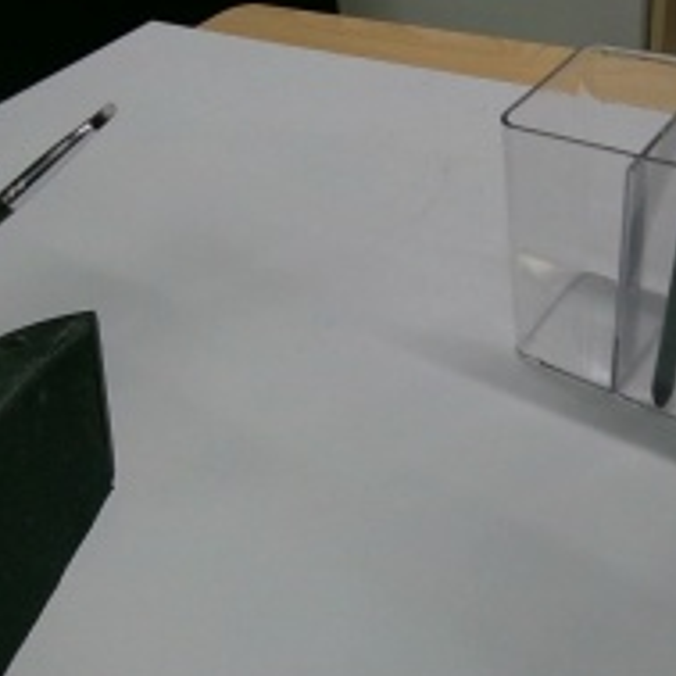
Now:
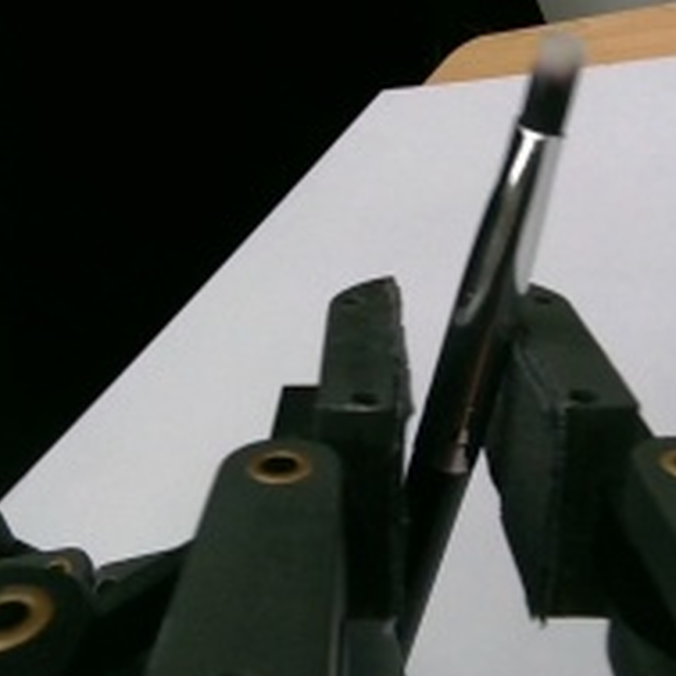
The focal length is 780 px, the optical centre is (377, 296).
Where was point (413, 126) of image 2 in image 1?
[166, 57]
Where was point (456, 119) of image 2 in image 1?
[203, 61]
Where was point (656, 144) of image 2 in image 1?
[346, 121]
